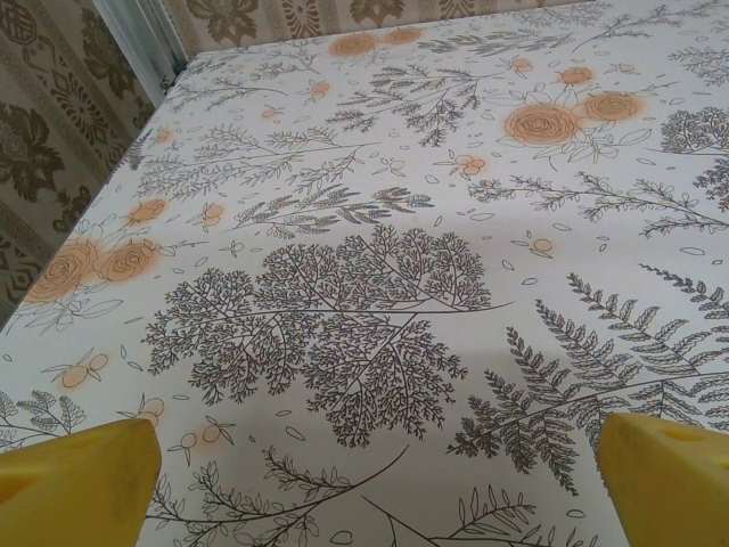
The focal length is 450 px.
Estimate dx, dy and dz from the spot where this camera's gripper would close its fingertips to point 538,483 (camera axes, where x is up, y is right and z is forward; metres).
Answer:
(-0.032, 0.052, 0.046)

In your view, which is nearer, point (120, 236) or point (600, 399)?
point (600, 399)

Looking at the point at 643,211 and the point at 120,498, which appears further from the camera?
the point at 643,211

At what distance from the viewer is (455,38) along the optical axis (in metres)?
0.335

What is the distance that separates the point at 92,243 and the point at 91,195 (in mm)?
142

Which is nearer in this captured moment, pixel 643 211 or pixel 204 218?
pixel 643 211

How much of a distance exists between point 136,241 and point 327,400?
155 millimetres

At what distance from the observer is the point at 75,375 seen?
0.646 ft

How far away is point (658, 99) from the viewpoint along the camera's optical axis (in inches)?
9.75

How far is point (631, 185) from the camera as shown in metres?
0.211

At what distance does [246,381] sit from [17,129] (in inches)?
10.88

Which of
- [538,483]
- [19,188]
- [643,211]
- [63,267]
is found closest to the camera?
[538,483]

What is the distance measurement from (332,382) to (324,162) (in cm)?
14.2

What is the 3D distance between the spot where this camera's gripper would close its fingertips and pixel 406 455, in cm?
6.5

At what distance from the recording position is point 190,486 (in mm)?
157

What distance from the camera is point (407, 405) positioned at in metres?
0.163

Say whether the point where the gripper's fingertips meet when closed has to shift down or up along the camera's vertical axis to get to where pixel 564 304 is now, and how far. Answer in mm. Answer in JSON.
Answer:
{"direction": "up", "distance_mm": 22}

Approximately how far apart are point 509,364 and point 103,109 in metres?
0.398

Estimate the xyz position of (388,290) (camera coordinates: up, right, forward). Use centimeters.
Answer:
(-0.7, 0.9, 19.7)

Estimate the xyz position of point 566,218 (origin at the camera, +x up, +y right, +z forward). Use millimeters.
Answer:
(26, 92, 205)

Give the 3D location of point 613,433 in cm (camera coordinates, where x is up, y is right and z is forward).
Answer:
(-3.2, 4.9, 8.7)

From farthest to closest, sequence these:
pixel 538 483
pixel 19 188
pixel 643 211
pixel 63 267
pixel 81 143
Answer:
pixel 81 143 > pixel 19 188 > pixel 63 267 > pixel 643 211 > pixel 538 483

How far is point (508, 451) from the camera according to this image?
14.7 cm

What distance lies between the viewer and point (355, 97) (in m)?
0.305

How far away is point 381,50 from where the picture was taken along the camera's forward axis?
343mm

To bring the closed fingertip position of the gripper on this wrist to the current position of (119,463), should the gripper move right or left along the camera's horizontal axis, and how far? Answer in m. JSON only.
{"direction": "left", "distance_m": 0.048}
